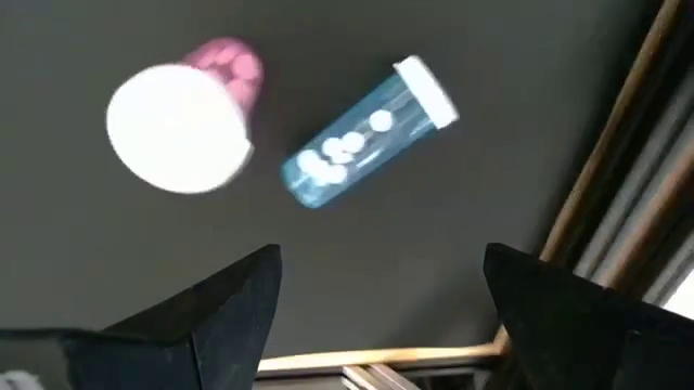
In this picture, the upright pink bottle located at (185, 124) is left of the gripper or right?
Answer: left
